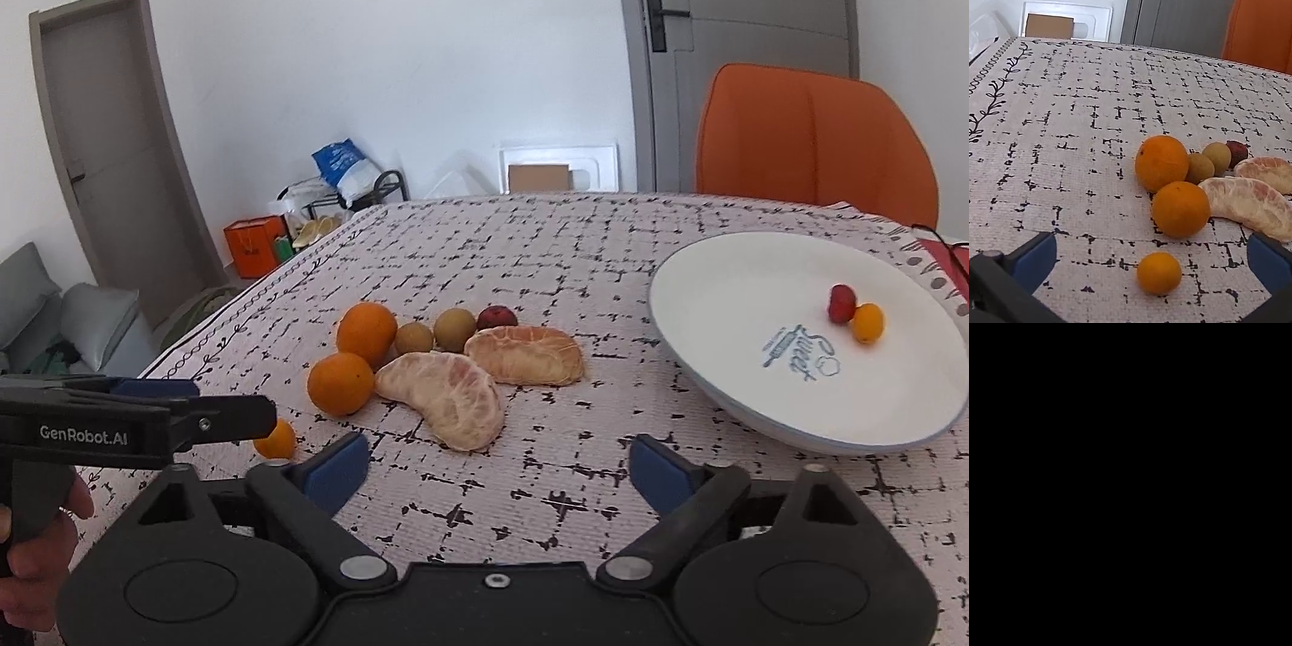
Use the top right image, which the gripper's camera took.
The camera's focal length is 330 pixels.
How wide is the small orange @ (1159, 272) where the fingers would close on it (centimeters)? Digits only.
2.6
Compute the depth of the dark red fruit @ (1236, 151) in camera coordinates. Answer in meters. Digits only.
0.291
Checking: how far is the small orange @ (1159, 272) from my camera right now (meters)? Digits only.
0.173
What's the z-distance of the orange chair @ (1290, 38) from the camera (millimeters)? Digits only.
829
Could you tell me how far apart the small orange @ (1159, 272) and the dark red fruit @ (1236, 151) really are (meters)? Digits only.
0.154
